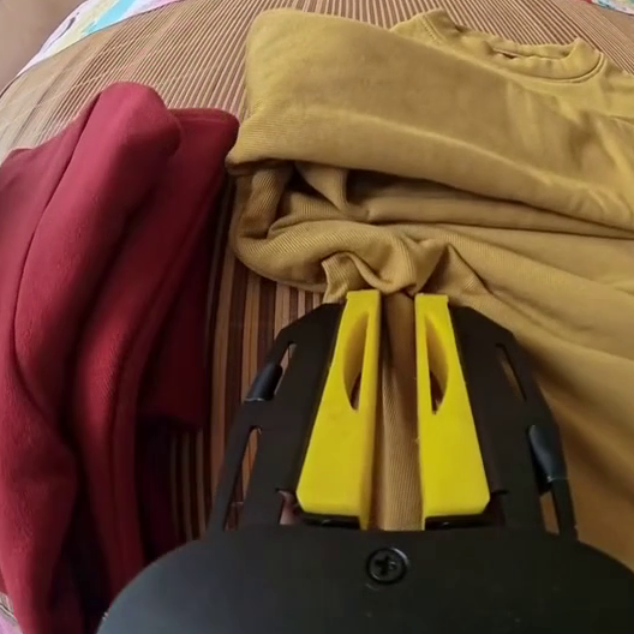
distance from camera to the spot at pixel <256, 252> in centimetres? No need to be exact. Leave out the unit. 17
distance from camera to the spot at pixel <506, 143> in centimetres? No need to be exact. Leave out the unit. 15
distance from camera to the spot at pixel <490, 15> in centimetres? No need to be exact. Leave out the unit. 29
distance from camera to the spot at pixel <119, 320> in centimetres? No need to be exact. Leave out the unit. 13
